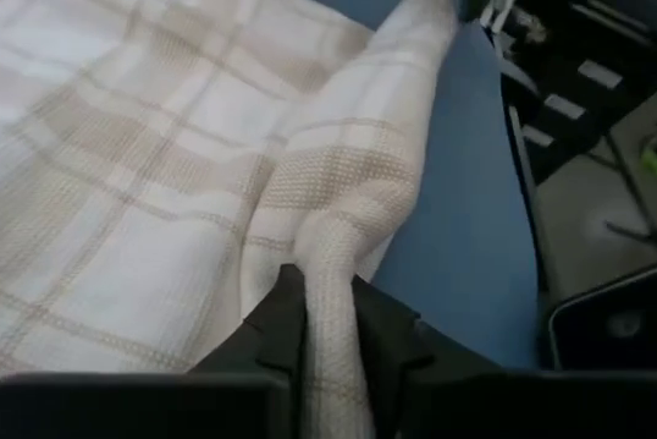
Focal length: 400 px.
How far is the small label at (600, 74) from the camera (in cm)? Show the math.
Physical size: about 4.5 cm
Opposite edges: (582, 65), (617, 82)
Size in pixels = sqrt((617 - 582)^2 + (82 - 65)^2) = 39 px
Distance from the camera = focal length * physical size / size in pixels = 400 * 4.5 / 39 = 46.2 cm
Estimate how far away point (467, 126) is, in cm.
17.1
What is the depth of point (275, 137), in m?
0.161
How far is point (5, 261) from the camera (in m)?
0.120
